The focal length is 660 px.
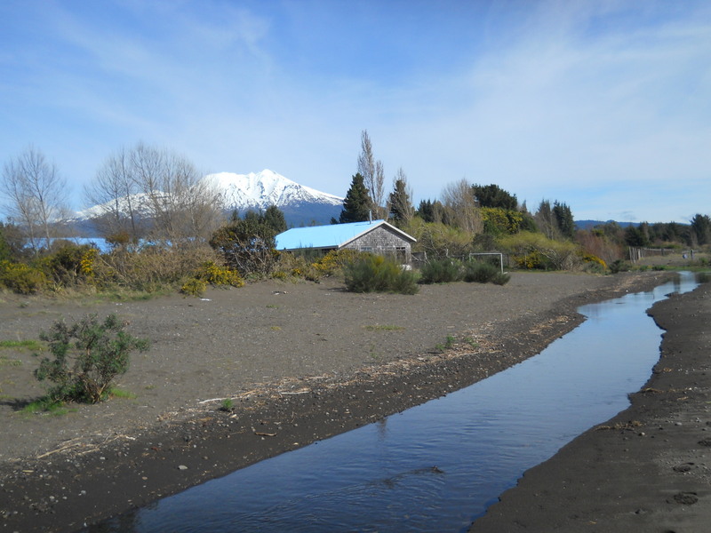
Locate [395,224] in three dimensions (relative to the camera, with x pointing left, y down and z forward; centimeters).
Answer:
(-357, -373, 5806)

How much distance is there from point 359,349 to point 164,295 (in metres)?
9.51

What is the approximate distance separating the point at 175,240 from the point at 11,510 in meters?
20.3

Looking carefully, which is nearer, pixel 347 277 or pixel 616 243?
pixel 347 277

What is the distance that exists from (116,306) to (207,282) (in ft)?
17.1

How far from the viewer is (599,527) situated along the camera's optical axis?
5215 millimetres

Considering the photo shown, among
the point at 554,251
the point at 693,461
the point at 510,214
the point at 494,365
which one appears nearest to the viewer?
the point at 693,461

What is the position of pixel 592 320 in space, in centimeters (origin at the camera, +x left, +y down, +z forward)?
(-818, 186, 2272)

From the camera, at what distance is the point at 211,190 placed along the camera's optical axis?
147 ft

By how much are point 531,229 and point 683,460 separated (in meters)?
66.1

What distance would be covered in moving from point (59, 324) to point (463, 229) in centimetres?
5360

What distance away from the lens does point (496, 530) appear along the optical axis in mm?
5449

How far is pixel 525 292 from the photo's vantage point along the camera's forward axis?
104 feet

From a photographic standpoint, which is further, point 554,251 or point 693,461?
point 554,251

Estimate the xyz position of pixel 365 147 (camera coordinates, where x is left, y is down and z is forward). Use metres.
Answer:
(-1.02, -11.90, 65.50)

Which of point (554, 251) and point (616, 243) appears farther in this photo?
point (616, 243)

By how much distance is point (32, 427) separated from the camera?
7.90m

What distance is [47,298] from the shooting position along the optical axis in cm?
1927

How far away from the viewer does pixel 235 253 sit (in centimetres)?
2742

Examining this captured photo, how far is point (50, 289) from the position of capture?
20797 mm

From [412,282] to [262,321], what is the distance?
1059 centimetres

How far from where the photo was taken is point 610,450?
7375 mm

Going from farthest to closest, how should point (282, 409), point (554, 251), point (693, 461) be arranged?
point (554, 251), point (282, 409), point (693, 461)
